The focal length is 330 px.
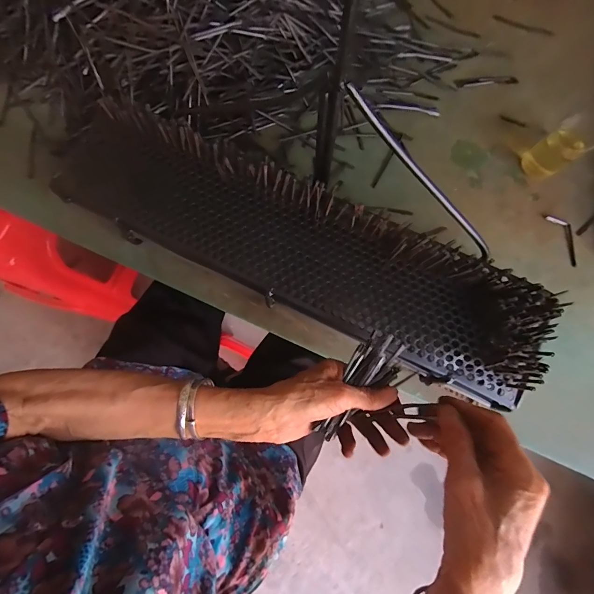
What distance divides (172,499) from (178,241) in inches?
10.52

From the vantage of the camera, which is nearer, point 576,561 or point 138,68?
point 138,68

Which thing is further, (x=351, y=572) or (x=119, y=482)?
(x=351, y=572)

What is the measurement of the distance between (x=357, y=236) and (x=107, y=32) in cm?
40.7

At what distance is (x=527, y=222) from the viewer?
1.596 ft

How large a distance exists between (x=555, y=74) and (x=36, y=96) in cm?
82.4

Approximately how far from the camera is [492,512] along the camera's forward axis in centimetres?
23.1

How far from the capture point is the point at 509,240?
0.477 metres

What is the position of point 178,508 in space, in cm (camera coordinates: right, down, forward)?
(-10.8, 19.3, 30.2)

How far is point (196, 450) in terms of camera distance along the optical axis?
374 mm

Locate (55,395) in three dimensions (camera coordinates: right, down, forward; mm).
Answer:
(-215, 88, 295)

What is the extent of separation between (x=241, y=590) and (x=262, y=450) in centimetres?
14.3

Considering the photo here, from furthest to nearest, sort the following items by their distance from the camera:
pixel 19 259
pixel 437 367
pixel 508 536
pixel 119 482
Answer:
pixel 19 259 → pixel 437 367 → pixel 119 482 → pixel 508 536

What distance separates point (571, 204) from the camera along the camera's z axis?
19.13 inches

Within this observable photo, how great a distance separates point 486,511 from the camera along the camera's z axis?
0.759 ft

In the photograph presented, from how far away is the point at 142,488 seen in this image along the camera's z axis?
0.995ft

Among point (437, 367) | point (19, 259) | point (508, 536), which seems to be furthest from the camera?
point (19, 259)

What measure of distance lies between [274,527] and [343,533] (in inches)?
26.79

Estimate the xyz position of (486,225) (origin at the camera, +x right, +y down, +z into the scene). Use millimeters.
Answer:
(278, -104, 486)

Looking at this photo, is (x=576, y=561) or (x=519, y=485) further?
(x=576, y=561)

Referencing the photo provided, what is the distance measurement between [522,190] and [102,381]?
60.2 cm

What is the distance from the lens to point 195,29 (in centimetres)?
39.7

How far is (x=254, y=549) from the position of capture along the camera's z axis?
366mm
